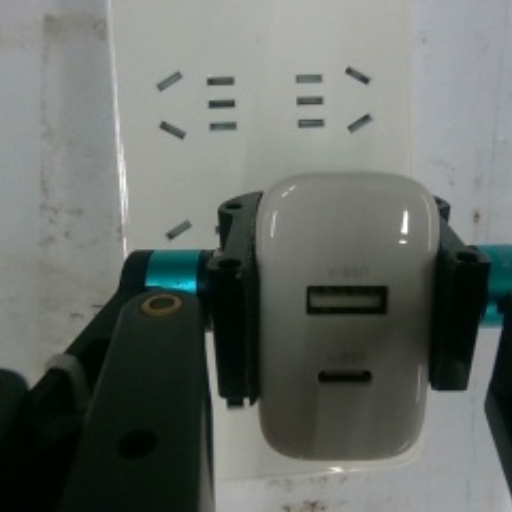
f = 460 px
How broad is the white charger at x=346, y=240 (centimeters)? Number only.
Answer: 3.3
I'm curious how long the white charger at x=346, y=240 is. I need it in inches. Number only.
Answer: 2.4
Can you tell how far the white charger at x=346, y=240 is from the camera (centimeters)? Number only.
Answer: 8.8
